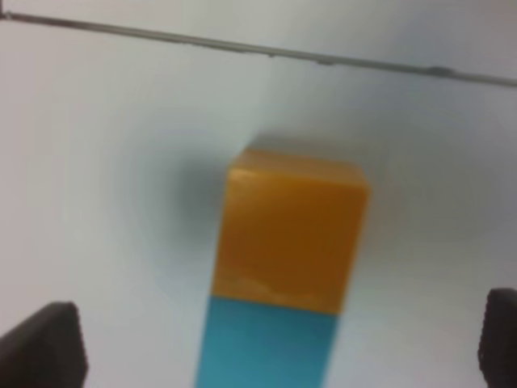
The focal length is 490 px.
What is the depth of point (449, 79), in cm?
16.7
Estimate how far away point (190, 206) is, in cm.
18.6
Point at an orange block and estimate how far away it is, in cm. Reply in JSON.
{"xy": [277, 264], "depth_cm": 14.6}
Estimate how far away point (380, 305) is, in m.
0.19
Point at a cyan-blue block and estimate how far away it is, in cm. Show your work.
Pixel: (259, 345)
Endpoints: (203, 341), (326, 361)
Size in pixels = sqrt((326 - 203)^2 + (361 - 341)^2) = 125 px
Real size: about 3.8 cm
Distance = focal length * real size / size in pixels = 490 * 3.8 / 125 = 14.9 cm
